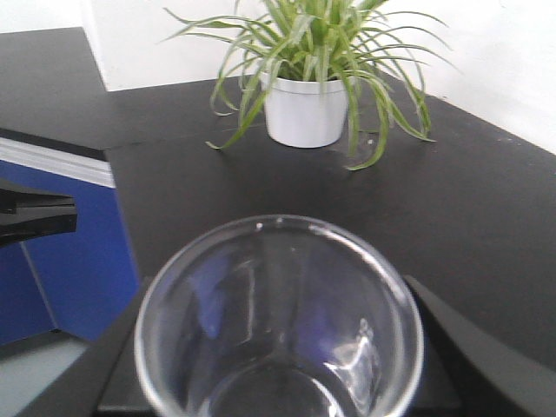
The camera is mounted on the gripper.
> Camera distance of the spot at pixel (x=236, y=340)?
0.117 m
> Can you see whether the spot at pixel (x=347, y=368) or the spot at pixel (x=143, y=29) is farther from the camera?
the spot at pixel (x=143, y=29)
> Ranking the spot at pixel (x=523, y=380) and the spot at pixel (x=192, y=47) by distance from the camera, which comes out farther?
the spot at pixel (x=192, y=47)
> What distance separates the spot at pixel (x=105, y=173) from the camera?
0.831 m
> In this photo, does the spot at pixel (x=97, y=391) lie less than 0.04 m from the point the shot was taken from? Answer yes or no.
no
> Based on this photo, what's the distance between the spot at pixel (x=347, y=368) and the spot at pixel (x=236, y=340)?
0.030 m
